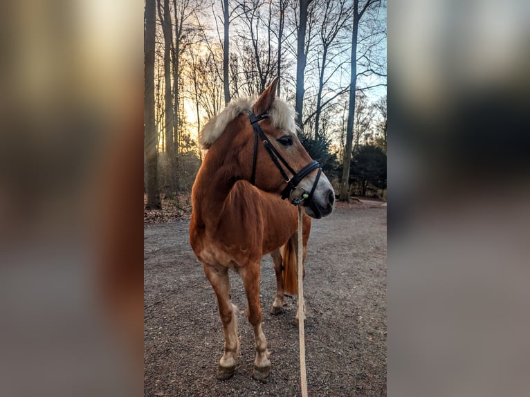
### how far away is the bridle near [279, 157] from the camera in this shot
About 5.1 ft from the camera.

